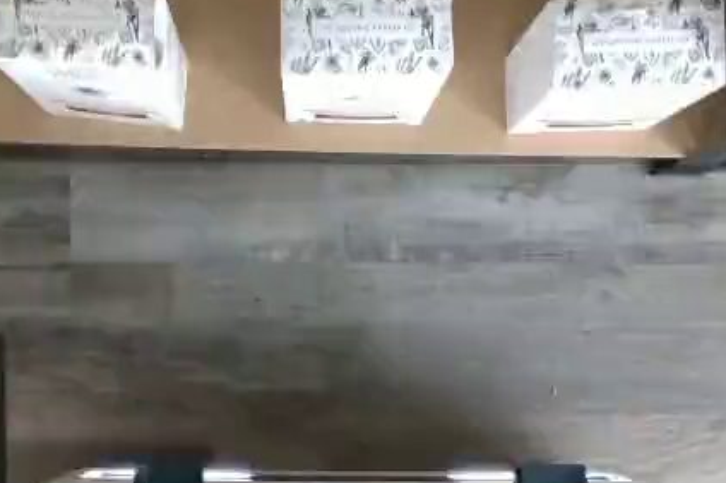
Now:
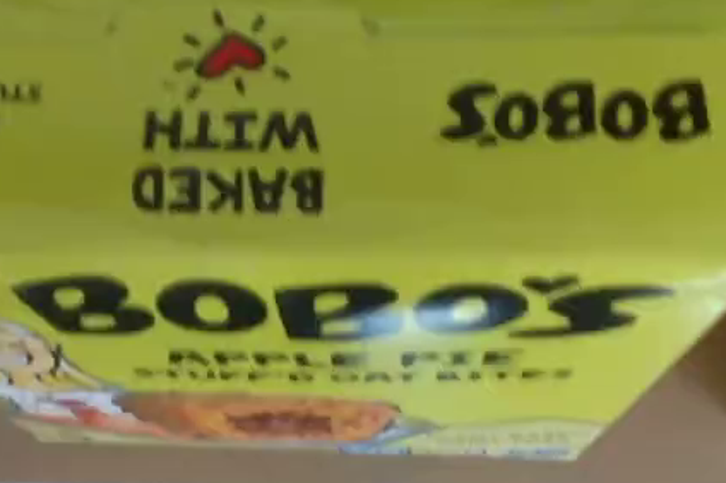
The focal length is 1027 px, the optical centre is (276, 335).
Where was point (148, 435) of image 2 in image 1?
out of view
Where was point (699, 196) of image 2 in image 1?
out of view
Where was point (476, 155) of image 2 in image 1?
out of view
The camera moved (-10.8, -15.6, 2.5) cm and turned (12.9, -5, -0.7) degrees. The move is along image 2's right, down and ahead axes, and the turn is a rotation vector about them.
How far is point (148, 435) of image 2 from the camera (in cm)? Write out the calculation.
Same point in image 1: out of view, so can't triangulate
Estimated depth ≈ 27.7 cm
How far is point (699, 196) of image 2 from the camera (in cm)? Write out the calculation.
Same point in image 1: out of view, so can't triangulate
Estimated depth ≈ 14.9 cm
